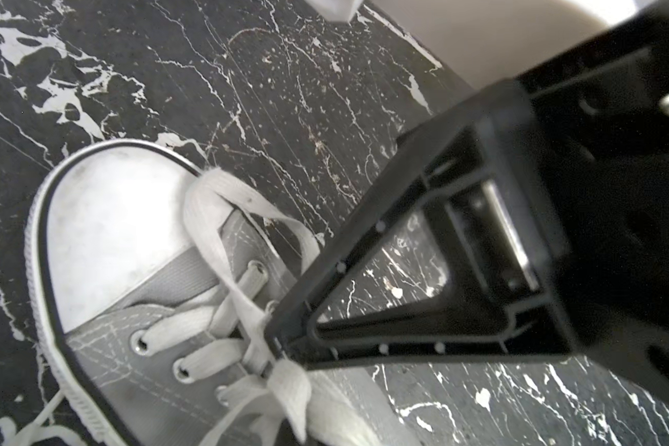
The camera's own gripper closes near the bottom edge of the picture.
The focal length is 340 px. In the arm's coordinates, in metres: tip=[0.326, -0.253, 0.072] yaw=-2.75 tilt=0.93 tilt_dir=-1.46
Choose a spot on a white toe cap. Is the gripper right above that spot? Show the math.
White toe cap: at (111, 229)
Spot straight below the gripper: (254, 423)
Offset right in the image ≈ -0.062 m
Offset up in the image ≈ 0.057 m
Image right, in the arm's axes = (cos(yaw), sin(yaw)) = (cos(-2.75), sin(-2.75)) = (-0.924, -0.382)
Image up, in the arm's axes = (-sin(yaw), cos(yaw)) = (0.382, -0.924)
Move = offset right × image right + offset up × image up = -0.062 × (-0.924, -0.382) + 0.057 × (0.382, -0.924) = (0.079, -0.029) m
New position = tip + move = (0.326, -0.253) + (0.079, -0.029) = (0.405, -0.282) m
Distance to move = √(0.079² + (-0.029)²) = 0.084 m
Lined up (within 0.02 m)? 0.084 ≥ 0.02, so no
